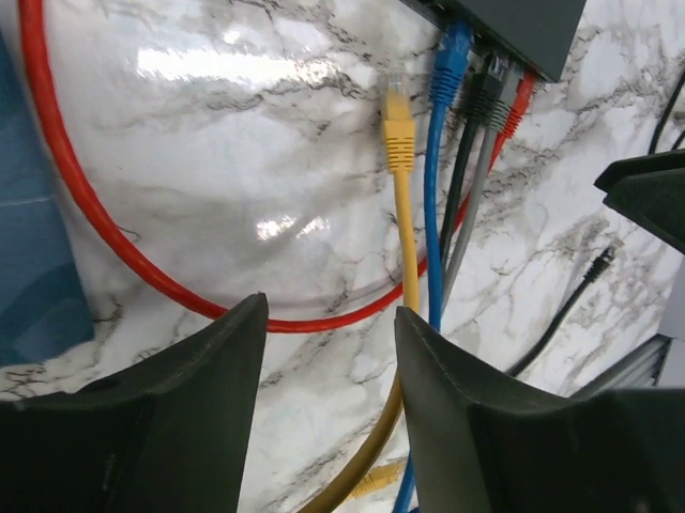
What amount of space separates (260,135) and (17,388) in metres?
0.119

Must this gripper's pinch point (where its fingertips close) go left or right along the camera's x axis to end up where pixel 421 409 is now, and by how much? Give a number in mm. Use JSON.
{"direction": "right", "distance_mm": 22}

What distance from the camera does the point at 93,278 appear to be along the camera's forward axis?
0.455 ft

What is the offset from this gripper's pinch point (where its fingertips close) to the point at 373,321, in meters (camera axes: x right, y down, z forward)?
(0.022, 0.014, 0.082)

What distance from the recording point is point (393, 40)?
0.181 m

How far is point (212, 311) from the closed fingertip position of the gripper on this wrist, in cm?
4.2

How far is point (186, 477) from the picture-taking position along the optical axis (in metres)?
0.075

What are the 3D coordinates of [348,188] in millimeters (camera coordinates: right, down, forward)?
(1, -33, 192)

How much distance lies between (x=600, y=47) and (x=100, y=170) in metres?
0.321

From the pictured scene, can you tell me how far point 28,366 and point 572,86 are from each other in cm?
33.1

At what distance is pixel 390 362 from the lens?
0.826ft

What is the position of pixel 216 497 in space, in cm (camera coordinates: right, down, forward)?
(-2.8, 5.2, 9.1)

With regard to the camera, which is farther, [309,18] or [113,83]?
[309,18]

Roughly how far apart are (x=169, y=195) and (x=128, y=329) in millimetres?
51

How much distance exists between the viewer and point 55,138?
0.112m

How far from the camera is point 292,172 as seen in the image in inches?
6.77

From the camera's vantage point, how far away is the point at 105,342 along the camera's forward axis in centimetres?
14.8

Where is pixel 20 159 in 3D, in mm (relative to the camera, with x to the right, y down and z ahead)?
(-85, -27, 109)

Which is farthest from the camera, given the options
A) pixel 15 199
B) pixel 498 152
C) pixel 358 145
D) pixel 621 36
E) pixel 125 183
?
pixel 621 36

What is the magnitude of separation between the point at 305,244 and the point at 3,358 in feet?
0.367

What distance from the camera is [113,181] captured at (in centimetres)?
13.4

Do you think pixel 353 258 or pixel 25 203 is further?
pixel 353 258

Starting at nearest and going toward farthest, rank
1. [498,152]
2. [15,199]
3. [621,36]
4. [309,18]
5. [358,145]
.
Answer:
1. [15,199]
2. [309,18]
3. [358,145]
4. [498,152]
5. [621,36]

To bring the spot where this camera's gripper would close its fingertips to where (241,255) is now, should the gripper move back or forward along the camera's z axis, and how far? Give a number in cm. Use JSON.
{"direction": "forward", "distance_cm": 2.1}

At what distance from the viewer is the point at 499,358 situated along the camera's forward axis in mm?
339

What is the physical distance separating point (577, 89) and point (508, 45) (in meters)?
0.126

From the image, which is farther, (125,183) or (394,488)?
(394,488)
